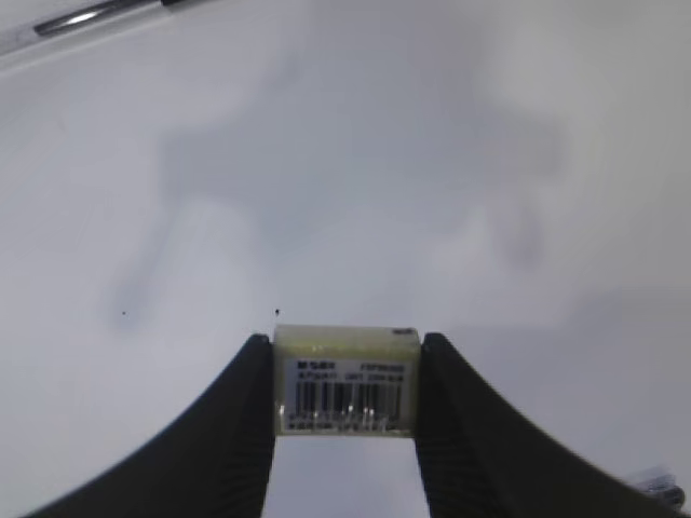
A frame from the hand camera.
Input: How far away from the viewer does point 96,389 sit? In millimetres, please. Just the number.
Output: 207
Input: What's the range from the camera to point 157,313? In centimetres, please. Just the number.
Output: 20.7
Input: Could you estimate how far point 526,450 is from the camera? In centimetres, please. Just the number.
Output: 7.4
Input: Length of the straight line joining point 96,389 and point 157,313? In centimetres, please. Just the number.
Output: 3.7
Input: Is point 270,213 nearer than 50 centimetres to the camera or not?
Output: yes
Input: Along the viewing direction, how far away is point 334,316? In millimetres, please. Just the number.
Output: 213
